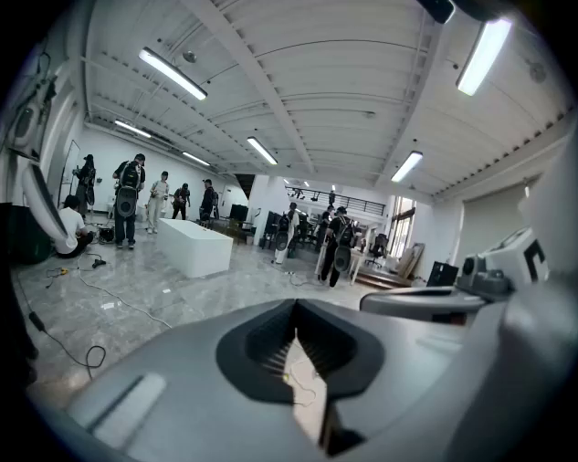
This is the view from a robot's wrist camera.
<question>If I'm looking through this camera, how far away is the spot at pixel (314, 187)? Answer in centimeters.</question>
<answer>407.7 centimeters</answer>
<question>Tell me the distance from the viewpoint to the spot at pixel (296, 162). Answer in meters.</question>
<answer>3.310 meters</answer>
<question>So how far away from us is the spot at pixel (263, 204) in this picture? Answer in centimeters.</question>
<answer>393.1 centimeters</answer>
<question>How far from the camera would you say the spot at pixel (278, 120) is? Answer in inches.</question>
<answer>77.4 inches</answer>
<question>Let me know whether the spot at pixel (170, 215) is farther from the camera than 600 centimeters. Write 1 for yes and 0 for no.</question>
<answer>0</answer>
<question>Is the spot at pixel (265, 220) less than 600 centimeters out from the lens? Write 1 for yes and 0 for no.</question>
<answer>1</answer>
